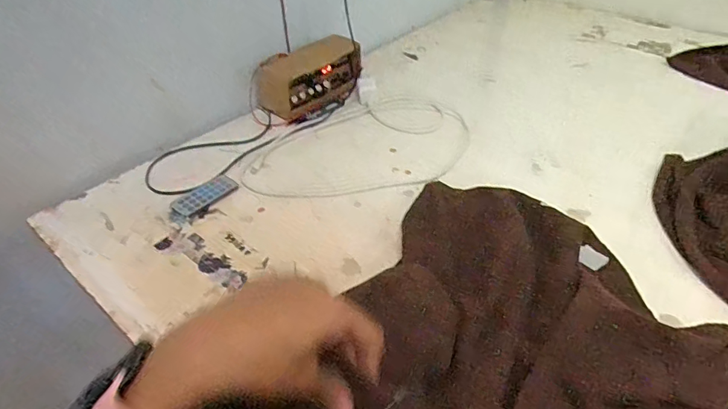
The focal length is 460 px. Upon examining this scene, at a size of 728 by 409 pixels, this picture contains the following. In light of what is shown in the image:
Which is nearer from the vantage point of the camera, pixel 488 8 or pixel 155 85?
pixel 155 85

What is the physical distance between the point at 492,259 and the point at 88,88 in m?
0.490

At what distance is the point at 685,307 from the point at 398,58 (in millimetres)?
646

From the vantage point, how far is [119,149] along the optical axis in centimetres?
65.3

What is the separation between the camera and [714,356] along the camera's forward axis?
1.278ft

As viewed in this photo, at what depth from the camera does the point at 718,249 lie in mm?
511

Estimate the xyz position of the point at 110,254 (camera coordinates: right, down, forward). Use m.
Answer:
(-0.299, 0.059, 0.555)

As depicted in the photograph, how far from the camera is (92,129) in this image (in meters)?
0.584

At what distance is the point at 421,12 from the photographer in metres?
1.055

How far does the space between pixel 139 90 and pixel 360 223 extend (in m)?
0.345

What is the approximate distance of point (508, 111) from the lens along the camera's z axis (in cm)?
76.1

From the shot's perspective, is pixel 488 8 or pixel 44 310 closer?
pixel 44 310

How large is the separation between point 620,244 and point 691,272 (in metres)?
0.073

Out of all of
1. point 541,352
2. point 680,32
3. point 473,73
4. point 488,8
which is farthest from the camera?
point 488,8

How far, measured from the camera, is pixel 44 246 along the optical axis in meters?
0.561

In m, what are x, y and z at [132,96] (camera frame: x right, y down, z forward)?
(-0.305, -0.143, 0.619)

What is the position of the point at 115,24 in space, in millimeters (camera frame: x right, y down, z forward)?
(-284, -206, 536)

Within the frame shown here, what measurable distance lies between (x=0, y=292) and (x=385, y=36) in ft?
2.563

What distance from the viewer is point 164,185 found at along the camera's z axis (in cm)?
62.9

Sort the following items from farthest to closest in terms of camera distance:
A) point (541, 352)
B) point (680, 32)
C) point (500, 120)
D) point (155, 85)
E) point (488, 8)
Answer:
point (488, 8), point (680, 32), point (500, 120), point (155, 85), point (541, 352)

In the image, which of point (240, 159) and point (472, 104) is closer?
point (240, 159)

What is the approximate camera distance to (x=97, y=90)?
1.823 feet

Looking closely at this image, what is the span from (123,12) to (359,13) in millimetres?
453
